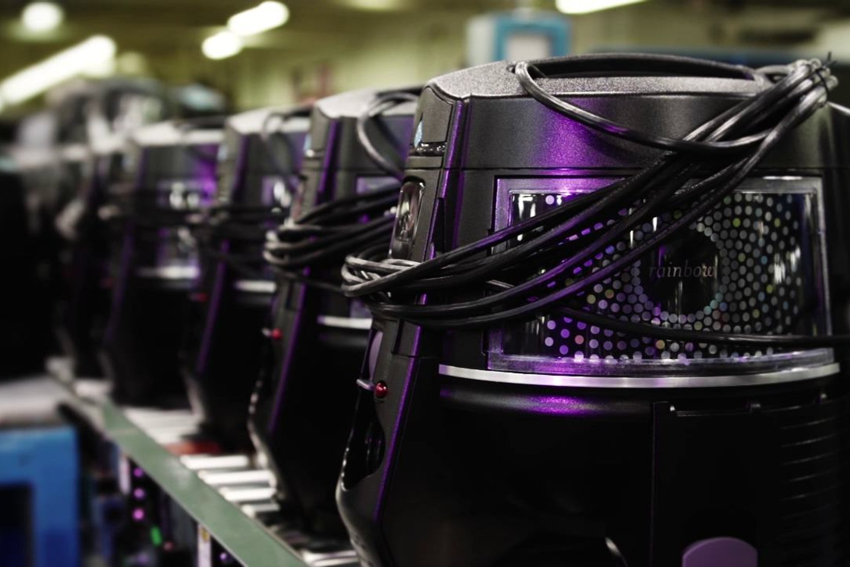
- how far away is the spot at pixel x=582, y=288 from the camera in this shot
- approximately 1089 millimetres
- distance from camera to the perforated grille panel seen at x=687, y=279?
- approximately 1110 millimetres
- Say the depth of the chrome trim ring seen at x=642, y=380.
- approximately 1108 millimetres
- Give me the depth of the black carrying handle seen at x=641, y=65.
- approximately 1205 millimetres
- Along the viewing direction, how far away is the black vacuum cleaner seen at x=624, y=324?
- approximately 1091 millimetres
